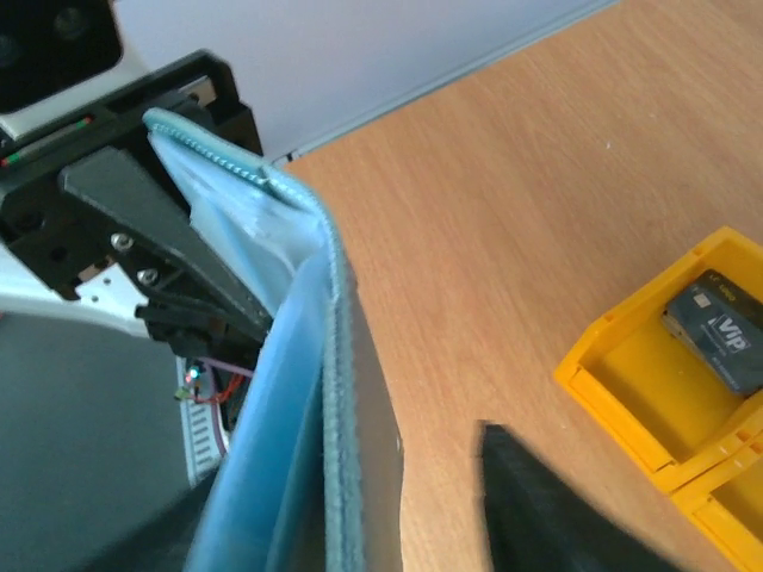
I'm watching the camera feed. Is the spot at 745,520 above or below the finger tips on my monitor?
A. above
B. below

B

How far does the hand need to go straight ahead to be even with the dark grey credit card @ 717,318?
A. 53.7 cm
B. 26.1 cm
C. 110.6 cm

B

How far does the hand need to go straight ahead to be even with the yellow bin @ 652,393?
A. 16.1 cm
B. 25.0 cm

B

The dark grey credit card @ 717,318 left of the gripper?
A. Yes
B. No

B

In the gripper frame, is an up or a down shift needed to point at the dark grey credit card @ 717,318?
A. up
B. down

B

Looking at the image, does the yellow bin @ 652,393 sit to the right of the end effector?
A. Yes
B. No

A

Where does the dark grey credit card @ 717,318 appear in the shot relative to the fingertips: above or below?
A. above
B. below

A

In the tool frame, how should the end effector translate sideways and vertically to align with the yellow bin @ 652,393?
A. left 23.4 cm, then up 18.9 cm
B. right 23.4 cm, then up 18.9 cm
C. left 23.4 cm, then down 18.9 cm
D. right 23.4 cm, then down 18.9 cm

D

